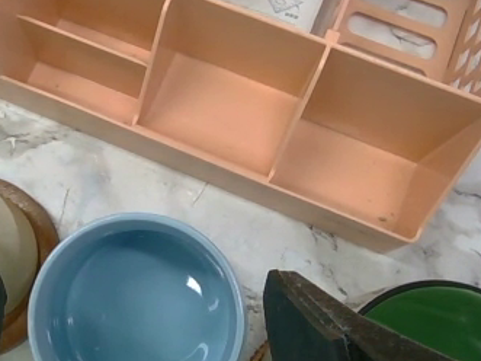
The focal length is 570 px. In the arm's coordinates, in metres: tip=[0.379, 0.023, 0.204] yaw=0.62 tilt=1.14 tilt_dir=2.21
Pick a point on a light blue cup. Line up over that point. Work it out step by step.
Light blue cup: at (135, 310)
Going straight down, the gripper lands at: (152, 324)
Offset right in the image ≈ -0.010 m
Offset up in the image ≈ 0.007 m
Image right, in the arm's axes = (cos(yaw), sin(yaw)) = (cos(0.62), sin(0.62)) = (0.814, 0.581)
Image up, in the arm's axes = (-sin(yaw), cos(yaw)) = (-0.581, 0.814)
Move = offset right × image right + offset up × image up = -0.010 × (0.814, 0.581) + 0.007 × (-0.581, 0.814) = (-0.012, 0.000) m
Goal = tip + move = (0.379, 0.023) + (-0.012, 0.000) = (0.367, 0.023) m
Length of the move = √((-0.012)² + 0.000²) = 0.012 m
Lined up before moving (within 0.02 m)? 0.012 < 0.02, so yes
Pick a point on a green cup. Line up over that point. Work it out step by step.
Green cup: at (458, 320)
Going straight down, the gripper lands at: (152, 324)
Offset right in the image ≈ 0.134 m
Offset up in the image ≈ -0.005 m
Image right, in the arm's axes = (cos(yaw), sin(yaw)) = (cos(0.62), sin(0.62)) = (0.814, 0.581)
Image up, in the arm's axes = (-sin(yaw), cos(yaw)) = (-0.581, 0.814)
Move = offset right × image right + offset up × image up = 0.134 × (0.814, 0.581) + (-0.005) × (-0.581, 0.814) = (0.112, 0.074) m
Goal = tip + move = (0.379, 0.023) + (0.112, 0.074) = (0.491, 0.097) m
Length of the move = √(0.112² + 0.074²) = 0.134 m
Lined up before moving (within 0.02 m)? 0.134 ≥ 0.02, so no
